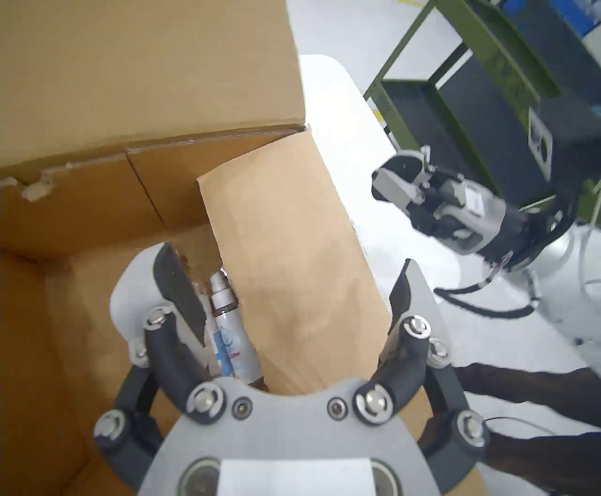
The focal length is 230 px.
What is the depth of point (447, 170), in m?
0.24
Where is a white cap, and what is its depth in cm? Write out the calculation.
Location: (224, 297)
Endpoints: (213, 274), (226, 305)
Size in pixels = sqrt((226 - 213)^2 + (305 - 274)^2) = 34 px
Actual size: about 4.2 cm
Depth = focal length * actual size / size in pixels = 230 * 4.2 / 34 = 28.4 cm
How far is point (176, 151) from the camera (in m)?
0.18
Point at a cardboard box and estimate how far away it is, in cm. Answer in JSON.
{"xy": [128, 100], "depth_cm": 14.9}
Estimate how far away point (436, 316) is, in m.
0.09
